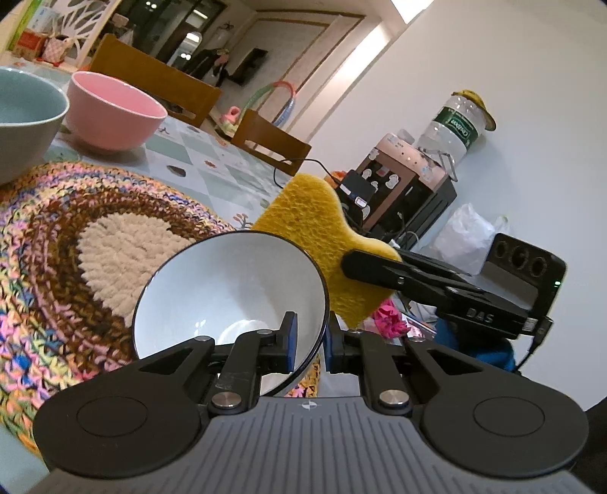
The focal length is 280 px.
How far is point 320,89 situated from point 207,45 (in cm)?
319.4

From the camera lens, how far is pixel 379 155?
91.5 cm

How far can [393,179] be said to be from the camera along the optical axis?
2.643 feet

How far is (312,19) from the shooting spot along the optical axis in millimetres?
3043

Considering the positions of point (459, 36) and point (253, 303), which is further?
point (459, 36)

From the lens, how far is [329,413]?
0.056m

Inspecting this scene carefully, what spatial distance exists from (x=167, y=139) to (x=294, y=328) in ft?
1.745

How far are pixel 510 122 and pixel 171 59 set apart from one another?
17.033 feet

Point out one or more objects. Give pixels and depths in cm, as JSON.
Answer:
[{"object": "white bowl", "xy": [227, 292], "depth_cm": 17.0}, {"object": "sponge", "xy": [311, 224], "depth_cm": 18.8}, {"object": "round braided mat", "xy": [76, 243], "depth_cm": 16.0}, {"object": "pink cloth", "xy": [388, 321], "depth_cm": 41.2}]

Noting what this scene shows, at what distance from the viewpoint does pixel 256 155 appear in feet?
3.194

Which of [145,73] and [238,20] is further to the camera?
[238,20]

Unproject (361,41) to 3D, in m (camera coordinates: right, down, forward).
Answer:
(0.544, -2.241, 2.442)

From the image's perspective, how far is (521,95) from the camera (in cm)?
78.9

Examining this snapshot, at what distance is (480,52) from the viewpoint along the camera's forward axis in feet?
2.971

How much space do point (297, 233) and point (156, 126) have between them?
0.272 meters

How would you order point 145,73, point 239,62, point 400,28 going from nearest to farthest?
point 145,73 < point 400,28 < point 239,62

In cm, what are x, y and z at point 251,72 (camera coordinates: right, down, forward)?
(-87.5, -261.3, 357.9)

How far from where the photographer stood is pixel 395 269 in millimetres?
184
